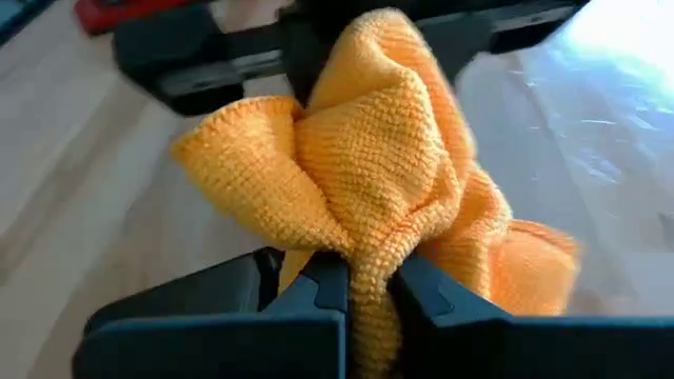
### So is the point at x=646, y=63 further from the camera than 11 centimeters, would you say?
yes

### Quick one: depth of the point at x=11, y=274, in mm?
139 millimeters

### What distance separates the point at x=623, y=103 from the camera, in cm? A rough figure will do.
20 centimeters

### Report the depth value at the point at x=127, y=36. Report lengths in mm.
112 millimeters

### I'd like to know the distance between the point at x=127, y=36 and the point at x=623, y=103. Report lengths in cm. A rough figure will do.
25 centimeters

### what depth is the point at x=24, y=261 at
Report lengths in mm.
143 millimeters

